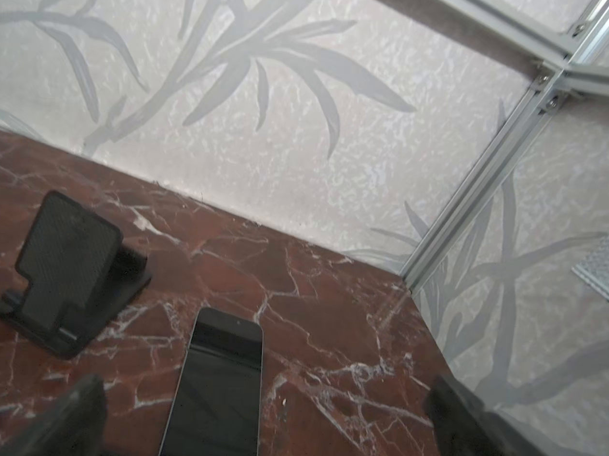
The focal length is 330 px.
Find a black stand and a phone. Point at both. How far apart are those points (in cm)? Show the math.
Black stand: pixel (86, 275), depth ~ 24.2 cm
Phone: pixel (208, 449), depth ~ 23.5 cm
Gap in the image plane ~ 14.8 cm
Depth gap = 24.2 - 23.5 = 0.7 cm
Distance = sqrt(gap in the image plane**2 + depth gap**2) = sqrt(14.8**2 + 0.7**2) = 14.8 cm
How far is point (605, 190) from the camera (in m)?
0.378
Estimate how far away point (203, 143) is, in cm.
52.8
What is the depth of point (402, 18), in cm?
45.3
